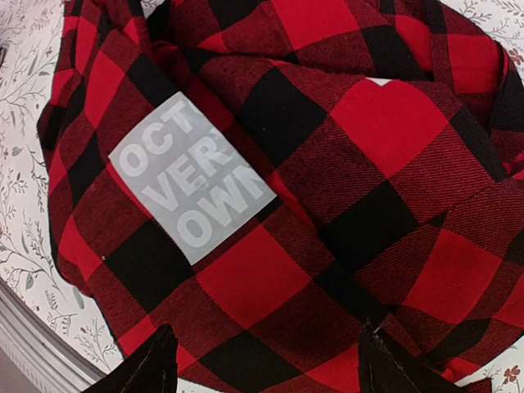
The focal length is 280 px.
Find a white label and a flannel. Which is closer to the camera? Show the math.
White label: at (175, 161), depth: about 12.5 cm
Flannel: at (375, 110), depth: about 10.1 cm
Comparison: 10.1 < 12.5
Answer: flannel
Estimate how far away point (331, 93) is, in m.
0.108
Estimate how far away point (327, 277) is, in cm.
10.9
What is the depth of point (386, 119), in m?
0.100
